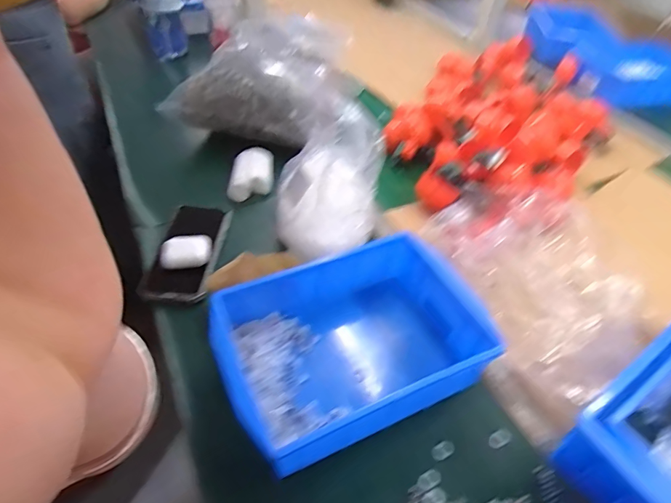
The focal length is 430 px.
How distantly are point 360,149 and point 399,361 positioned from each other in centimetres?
24.1

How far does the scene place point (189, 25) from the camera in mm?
931

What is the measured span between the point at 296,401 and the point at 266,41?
2.135 feet

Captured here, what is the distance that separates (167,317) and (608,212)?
2.221 ft

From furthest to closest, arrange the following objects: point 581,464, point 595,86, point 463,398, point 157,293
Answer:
point 595,86 → point 157,293 → point 463,398 → point 581,464

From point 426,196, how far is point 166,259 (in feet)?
1.25

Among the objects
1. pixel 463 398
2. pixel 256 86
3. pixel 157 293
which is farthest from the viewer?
pixel 256 86

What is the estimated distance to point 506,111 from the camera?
0.82 meters

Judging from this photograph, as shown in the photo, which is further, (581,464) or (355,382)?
(355,382)

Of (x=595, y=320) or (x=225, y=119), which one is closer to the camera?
(x=595, y=320)

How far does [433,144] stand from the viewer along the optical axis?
736 millimetres

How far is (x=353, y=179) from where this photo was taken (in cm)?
51.0

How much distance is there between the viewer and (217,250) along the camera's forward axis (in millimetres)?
551

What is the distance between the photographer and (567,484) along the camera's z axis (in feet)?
1.25

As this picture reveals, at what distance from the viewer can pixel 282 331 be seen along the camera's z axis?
0.48 metres

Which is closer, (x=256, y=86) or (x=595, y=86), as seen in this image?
(x=256, y=86)

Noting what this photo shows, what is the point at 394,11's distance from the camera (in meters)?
1.34

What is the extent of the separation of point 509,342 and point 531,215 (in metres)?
0.16

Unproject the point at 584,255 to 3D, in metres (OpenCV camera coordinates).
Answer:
(0.281, 0.005, 0.492)

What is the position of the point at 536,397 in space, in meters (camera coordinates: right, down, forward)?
(0.210, 0.153, 0.453)

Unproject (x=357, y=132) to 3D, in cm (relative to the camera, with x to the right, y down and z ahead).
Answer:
(2.4, -13.4, 48.9)

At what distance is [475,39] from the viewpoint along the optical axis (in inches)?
44.82

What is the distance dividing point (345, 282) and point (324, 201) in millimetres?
99
